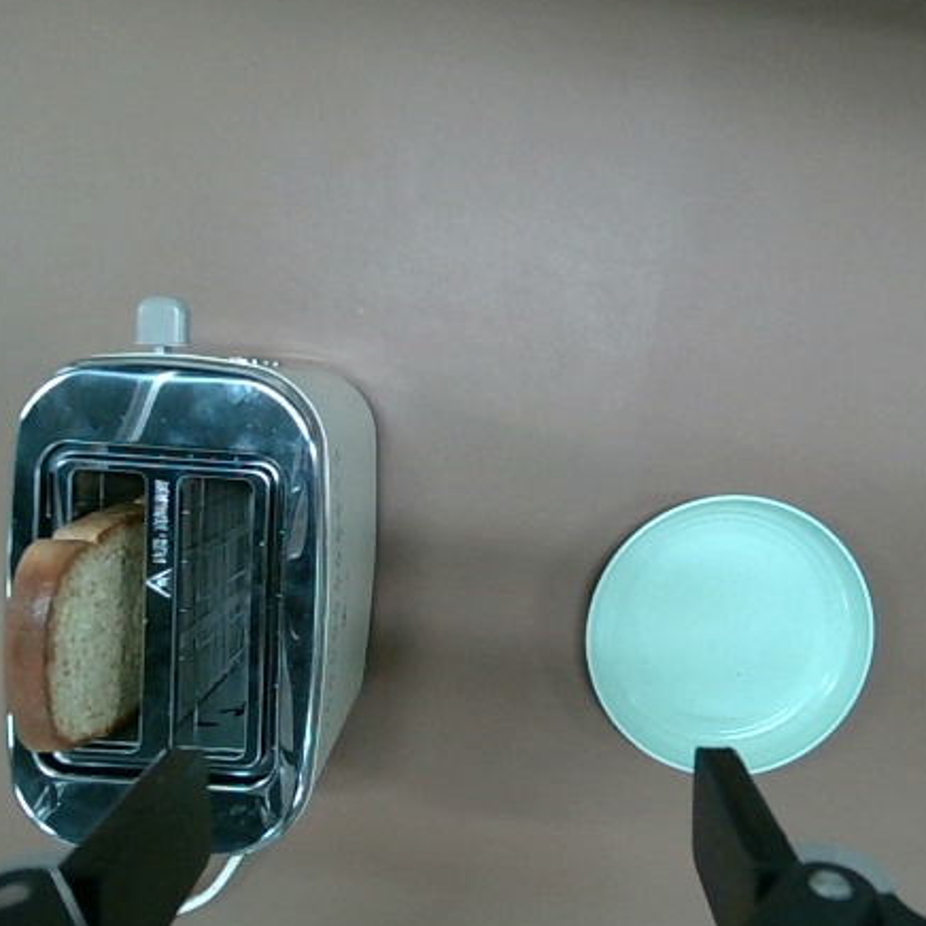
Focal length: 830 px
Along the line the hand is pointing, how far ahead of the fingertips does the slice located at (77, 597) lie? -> 20.2 cm
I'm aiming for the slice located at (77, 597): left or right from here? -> left
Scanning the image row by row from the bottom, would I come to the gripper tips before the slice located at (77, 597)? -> yes
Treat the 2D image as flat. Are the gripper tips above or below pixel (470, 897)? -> above
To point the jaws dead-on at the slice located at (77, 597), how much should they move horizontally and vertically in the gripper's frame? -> 18.3 cm left, 2.1 cm down
